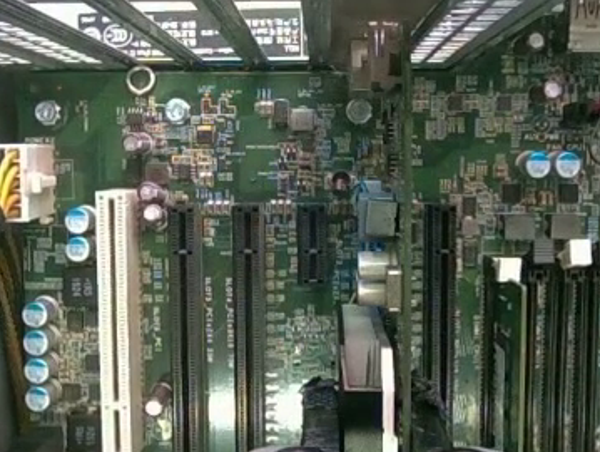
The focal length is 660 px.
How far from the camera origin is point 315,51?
0.607ft

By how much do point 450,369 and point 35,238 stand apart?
141mm

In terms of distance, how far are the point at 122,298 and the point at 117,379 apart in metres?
0.025

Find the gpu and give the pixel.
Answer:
(366, 392)

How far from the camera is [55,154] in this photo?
214 mm

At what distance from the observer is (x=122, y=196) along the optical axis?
20.3 centimetres

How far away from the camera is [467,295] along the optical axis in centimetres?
21.4

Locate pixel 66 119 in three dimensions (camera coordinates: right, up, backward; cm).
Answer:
(-7.5, 3.4, -21.3)

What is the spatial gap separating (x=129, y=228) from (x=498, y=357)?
12.6 cm

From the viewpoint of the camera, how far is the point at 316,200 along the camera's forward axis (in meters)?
0.213

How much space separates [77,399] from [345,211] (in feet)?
0.352

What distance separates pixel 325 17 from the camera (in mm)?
137

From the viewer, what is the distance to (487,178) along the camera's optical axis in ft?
0.689

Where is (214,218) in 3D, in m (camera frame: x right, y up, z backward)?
(-0.027, 0.003, -0.215)

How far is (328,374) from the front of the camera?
218 mm
